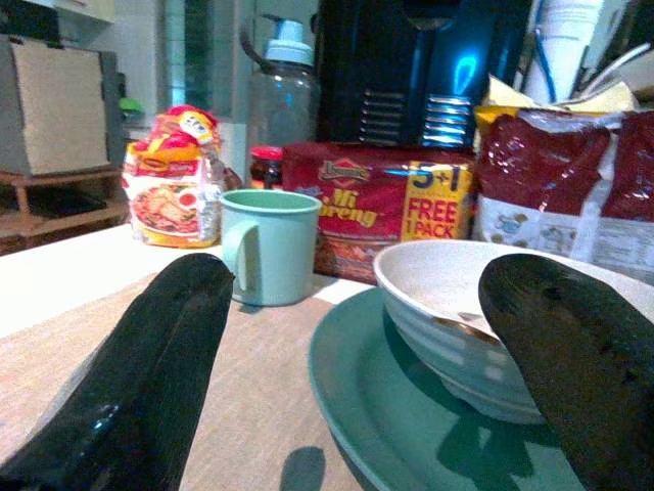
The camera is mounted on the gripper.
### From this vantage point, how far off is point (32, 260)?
369mm

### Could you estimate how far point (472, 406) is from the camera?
208mm

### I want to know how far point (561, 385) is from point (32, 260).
425mm

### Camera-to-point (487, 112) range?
411mm

